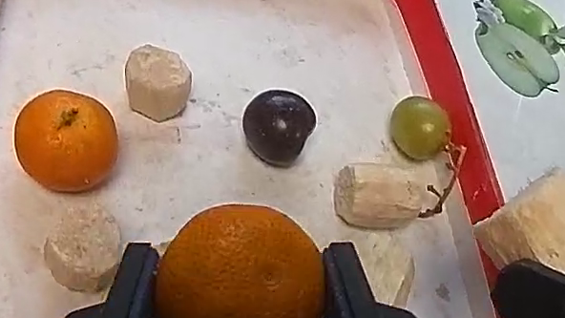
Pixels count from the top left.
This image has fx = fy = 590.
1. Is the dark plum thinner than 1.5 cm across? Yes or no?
No.
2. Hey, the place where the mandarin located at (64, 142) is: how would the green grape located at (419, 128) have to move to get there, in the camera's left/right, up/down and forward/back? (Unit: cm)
left by 13.1, down by 0.2, back by 5.8
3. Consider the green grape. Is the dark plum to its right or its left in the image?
left
